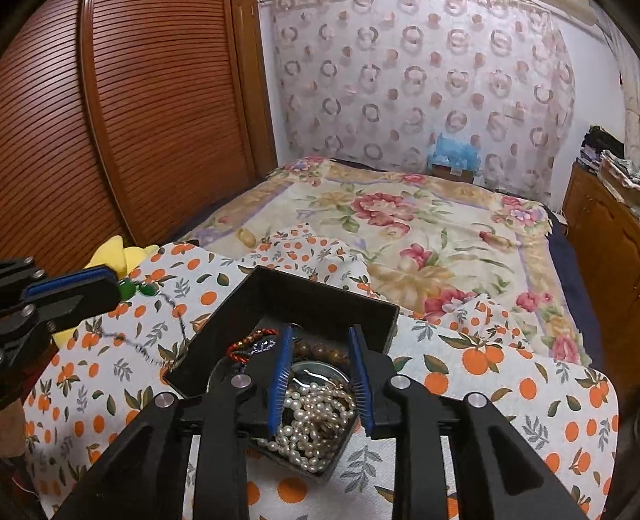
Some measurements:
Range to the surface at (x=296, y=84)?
About 5.7 ft
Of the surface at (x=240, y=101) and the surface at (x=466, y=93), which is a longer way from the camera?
The surface at (x=466, y=93)
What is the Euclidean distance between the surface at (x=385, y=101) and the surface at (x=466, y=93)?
About 2.0 ft
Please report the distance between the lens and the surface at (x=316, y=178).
About 4.0 ft
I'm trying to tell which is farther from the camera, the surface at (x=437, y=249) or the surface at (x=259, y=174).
The surface at (x=259, y=174)
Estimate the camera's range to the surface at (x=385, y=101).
About 5.2 ft
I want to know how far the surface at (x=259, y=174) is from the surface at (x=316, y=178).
About 1.1 ft
